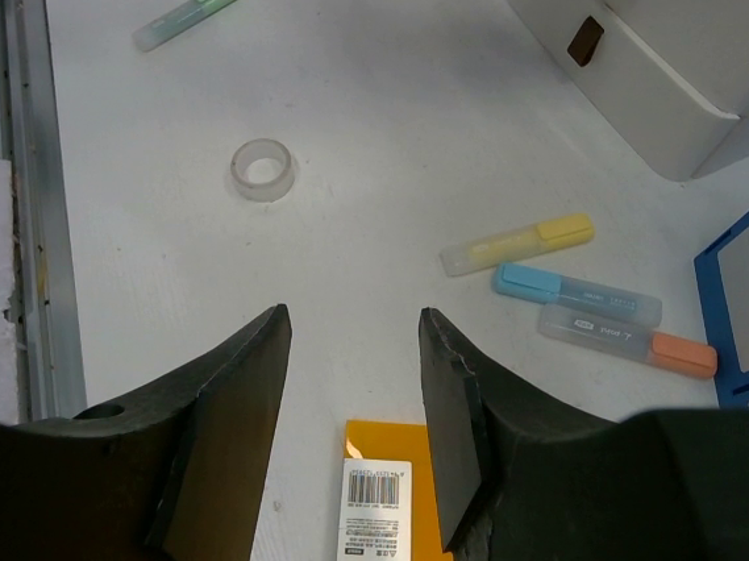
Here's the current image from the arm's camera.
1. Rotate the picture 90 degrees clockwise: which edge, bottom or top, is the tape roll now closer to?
Top.
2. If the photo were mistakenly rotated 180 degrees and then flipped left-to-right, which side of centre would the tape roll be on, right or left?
Left.
